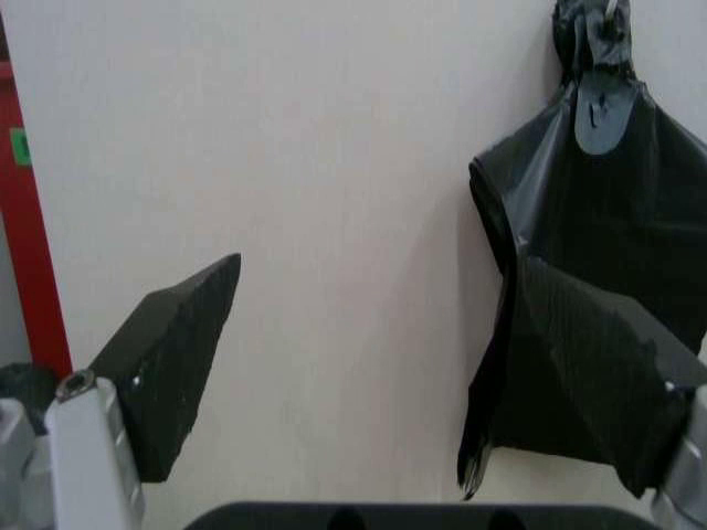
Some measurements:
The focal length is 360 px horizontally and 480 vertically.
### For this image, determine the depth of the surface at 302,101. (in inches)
15.2 inches

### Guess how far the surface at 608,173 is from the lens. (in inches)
15.0 inches

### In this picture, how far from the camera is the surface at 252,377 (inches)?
18.0 inches

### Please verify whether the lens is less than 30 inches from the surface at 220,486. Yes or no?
yes

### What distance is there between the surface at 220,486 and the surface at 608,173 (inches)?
21.9 inches

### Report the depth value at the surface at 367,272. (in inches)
17.1 inches

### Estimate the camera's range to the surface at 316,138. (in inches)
15.6 inches

